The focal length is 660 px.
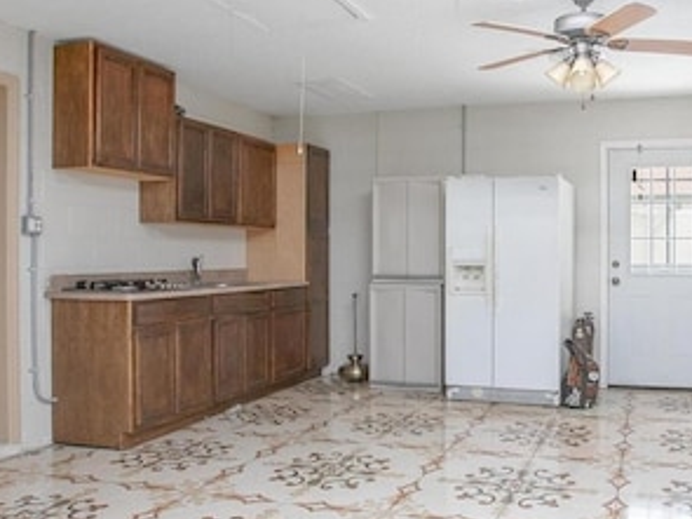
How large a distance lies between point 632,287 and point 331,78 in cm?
306

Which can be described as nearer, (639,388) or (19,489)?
(19,489)

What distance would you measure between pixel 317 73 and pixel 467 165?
168cm

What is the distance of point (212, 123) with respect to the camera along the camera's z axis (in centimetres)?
591

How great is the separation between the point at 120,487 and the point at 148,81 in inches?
106

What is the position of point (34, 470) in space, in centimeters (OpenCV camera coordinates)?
(-162, 114, 398)

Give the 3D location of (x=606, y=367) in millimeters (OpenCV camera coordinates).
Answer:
(2294, 950, 5431)

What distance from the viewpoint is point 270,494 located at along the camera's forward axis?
3329 millimetres

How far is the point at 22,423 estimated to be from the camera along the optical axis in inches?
172

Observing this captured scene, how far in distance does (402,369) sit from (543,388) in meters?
1.30

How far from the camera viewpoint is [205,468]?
3816mm

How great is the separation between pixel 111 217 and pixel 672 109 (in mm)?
4494

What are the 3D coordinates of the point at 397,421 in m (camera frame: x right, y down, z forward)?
(0.39, 1.14, 4.65)

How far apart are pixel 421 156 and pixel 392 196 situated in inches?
22.2

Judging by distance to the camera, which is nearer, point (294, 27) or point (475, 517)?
point (475, 517)

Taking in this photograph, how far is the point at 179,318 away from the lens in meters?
4.68

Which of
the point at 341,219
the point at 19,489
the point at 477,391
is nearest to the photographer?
the point at 19,489

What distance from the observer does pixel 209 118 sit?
593 cm

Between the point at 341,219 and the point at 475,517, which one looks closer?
the point at 475,517

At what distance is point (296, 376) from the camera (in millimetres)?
6080

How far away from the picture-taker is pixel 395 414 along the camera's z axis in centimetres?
486

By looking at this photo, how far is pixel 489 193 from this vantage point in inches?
203

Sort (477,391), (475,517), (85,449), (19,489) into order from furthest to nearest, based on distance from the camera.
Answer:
(477,391)
(85,449)
(19,489)
(475,517)
